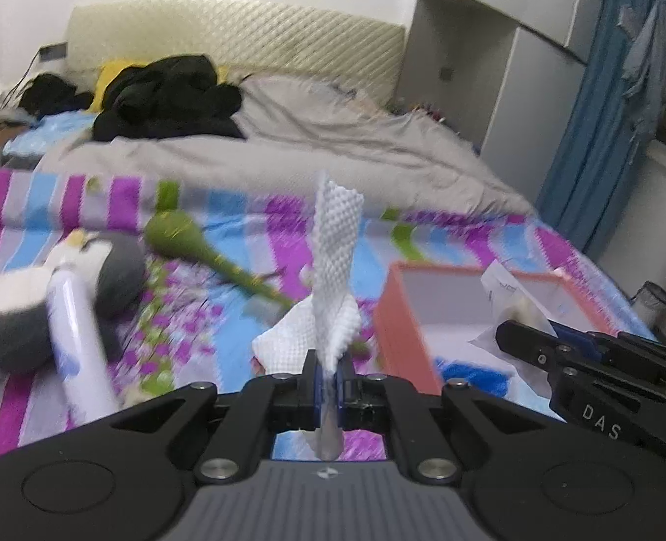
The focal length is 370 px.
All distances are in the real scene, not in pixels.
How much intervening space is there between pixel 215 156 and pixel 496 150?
5.829 ft

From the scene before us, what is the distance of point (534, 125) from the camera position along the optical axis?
6.313 ft

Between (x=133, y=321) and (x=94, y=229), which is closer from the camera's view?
(x=133, y=321)

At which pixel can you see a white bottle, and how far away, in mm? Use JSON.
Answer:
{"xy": [74, 338], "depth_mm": 329}

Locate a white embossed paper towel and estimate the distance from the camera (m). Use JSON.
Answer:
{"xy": [335, 240], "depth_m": 0.145}

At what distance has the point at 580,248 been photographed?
204.1 cm

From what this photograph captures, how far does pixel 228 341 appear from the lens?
0.490 meters

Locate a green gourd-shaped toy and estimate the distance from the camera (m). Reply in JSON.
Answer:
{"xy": [181, 235], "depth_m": 0.600}

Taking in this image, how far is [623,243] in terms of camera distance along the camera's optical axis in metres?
1.860

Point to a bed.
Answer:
(9, 240)

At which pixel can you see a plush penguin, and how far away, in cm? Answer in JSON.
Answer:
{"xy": [29, 303], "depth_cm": 33.2}

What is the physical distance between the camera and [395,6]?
173.6 cm

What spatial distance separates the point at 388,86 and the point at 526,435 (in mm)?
2204

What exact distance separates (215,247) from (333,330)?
21.48 inches

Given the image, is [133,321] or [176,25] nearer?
[133,321]

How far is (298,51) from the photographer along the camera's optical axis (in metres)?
1.693

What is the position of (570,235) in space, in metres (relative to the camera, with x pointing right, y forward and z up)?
(1.590, 2.094, 0.234)

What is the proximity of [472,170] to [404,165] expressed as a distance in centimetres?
29.4

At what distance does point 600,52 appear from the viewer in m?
1.605

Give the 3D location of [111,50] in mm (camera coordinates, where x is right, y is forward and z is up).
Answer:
(-1118, 1372, 1122)

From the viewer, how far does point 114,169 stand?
25.21 inches

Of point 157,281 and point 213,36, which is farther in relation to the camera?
point 213,36
